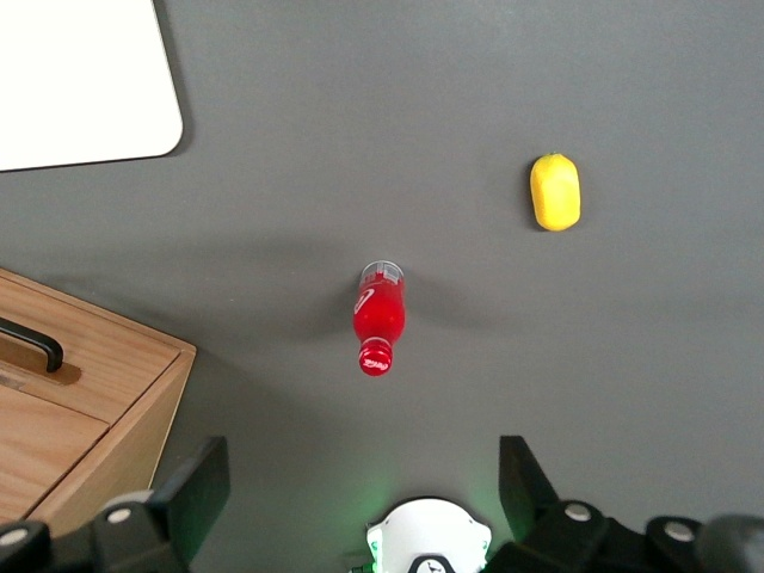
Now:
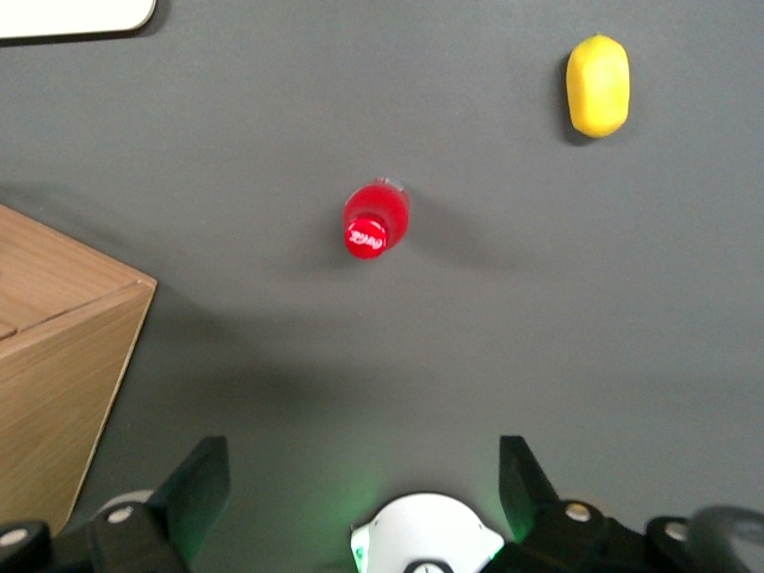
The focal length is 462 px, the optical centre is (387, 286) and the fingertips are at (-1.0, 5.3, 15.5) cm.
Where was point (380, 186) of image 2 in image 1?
[381, 284]
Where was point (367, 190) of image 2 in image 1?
[371, 292]
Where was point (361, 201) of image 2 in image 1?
[368, 306]
